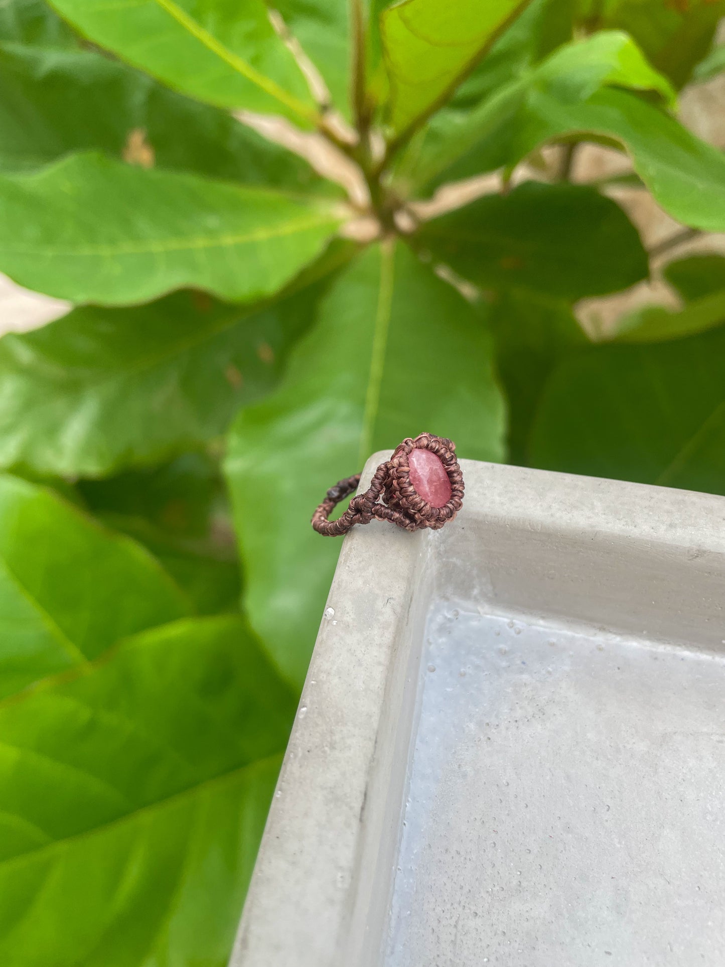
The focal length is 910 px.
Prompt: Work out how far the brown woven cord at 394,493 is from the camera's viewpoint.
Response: 15.4 cm

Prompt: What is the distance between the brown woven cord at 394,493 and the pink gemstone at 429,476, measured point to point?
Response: 0.7 cm

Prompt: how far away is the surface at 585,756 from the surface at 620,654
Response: 2.1 cm

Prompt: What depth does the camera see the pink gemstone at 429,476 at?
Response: 15.6 cm

